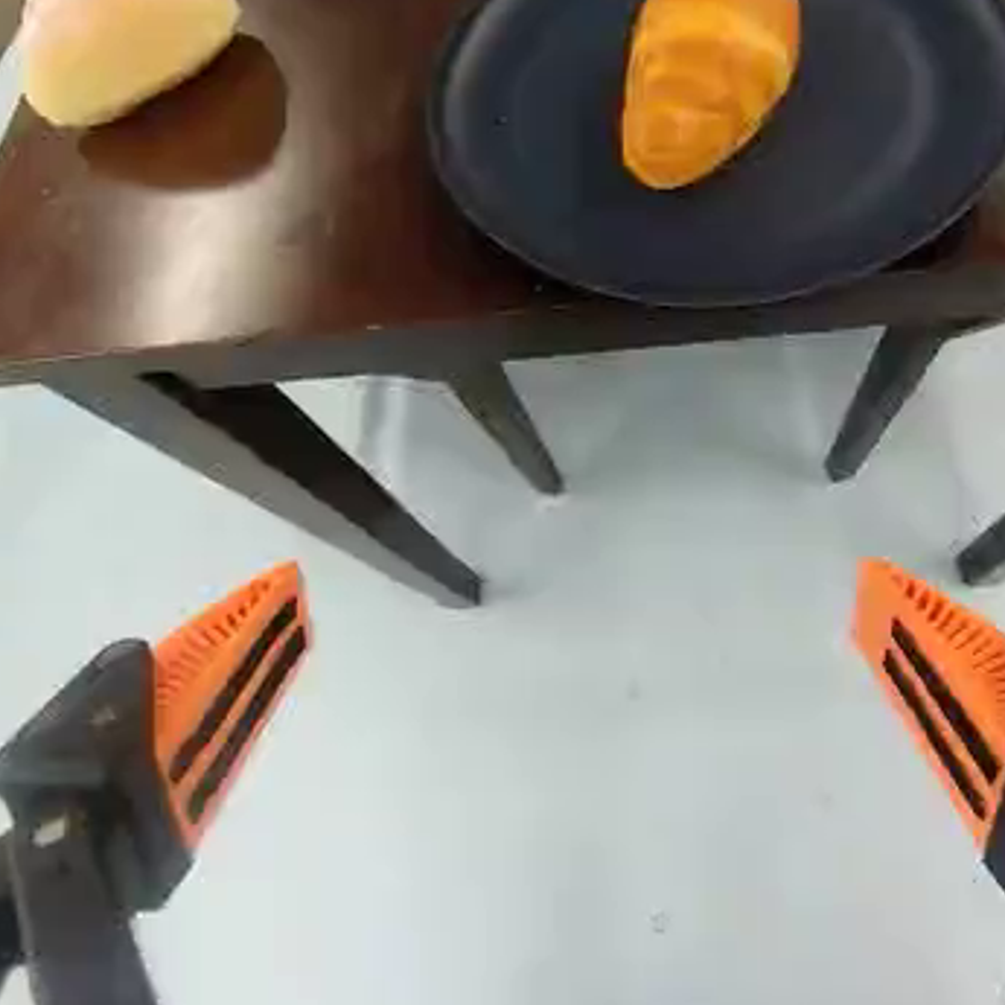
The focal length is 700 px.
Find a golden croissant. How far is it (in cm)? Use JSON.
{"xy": [715, 65], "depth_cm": 25.8}
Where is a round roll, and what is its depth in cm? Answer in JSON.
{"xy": [123, 36], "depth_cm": 30.3}
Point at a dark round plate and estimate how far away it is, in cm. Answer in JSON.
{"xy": [904, 155], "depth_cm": 26.7}
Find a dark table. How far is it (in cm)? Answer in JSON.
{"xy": [336, 286], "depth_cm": 28.1}
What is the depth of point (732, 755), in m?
0.804
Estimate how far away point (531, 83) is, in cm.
30.9
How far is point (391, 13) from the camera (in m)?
0.347
